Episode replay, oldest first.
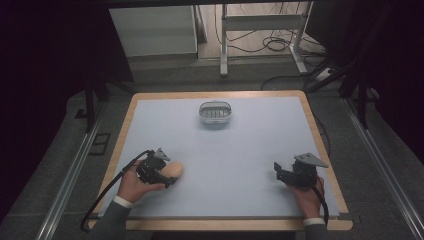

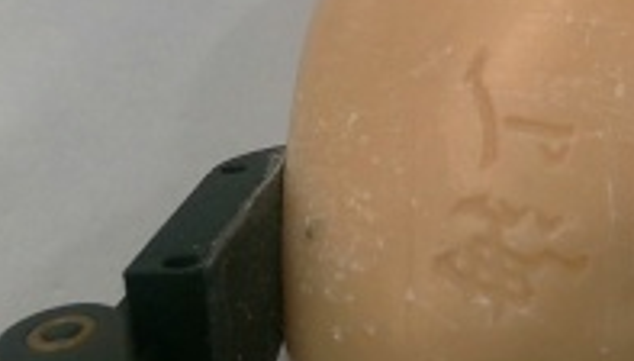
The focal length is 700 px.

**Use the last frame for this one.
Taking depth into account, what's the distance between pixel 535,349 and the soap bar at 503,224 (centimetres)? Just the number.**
1.4

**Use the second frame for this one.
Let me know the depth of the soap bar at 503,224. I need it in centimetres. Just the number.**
7.5

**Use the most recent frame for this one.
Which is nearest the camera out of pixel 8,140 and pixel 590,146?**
pixel 590,146

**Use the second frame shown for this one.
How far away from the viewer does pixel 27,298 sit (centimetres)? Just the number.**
13.2

